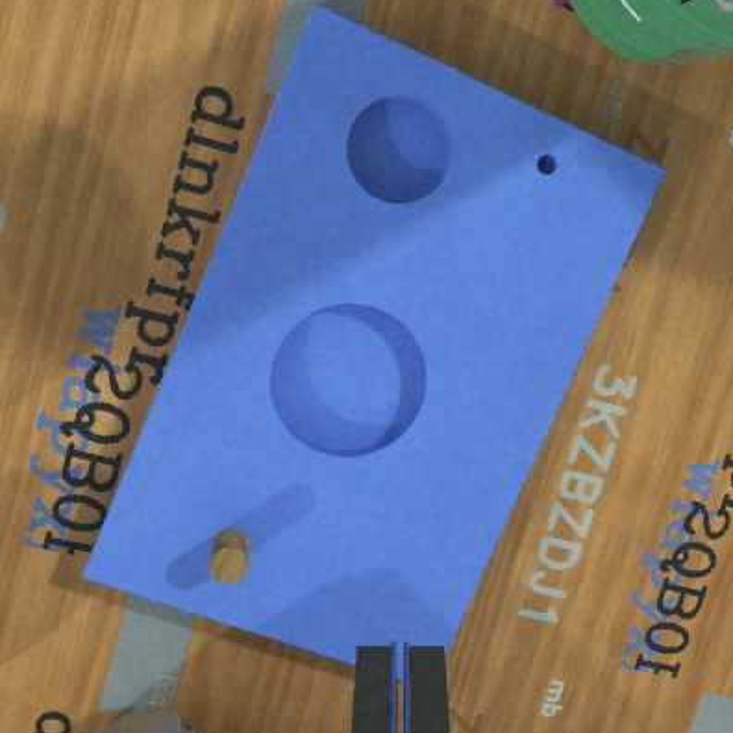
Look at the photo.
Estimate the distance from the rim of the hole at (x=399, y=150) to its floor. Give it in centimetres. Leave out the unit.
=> 0.7
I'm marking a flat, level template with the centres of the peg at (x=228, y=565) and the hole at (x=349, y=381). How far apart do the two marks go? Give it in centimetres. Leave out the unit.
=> 4.7
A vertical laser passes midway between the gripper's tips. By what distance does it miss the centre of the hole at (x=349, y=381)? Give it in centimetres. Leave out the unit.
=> 1.8
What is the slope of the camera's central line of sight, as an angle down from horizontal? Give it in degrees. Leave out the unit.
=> 76
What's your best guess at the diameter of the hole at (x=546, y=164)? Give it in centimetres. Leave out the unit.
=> 0.5
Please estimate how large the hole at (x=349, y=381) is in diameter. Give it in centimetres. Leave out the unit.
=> 3.6
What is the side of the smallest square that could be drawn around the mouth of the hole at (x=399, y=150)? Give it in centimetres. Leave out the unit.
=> 2.4
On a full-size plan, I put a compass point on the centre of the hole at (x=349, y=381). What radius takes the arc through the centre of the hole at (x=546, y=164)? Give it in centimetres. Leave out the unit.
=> 6.7
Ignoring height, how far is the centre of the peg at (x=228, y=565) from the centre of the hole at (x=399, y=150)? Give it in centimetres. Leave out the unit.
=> 9.8
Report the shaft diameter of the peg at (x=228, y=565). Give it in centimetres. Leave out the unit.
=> 0.8
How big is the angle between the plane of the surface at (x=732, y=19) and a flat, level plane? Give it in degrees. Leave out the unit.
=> 90
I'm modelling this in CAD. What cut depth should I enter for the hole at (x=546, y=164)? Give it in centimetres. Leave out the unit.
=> 0.8
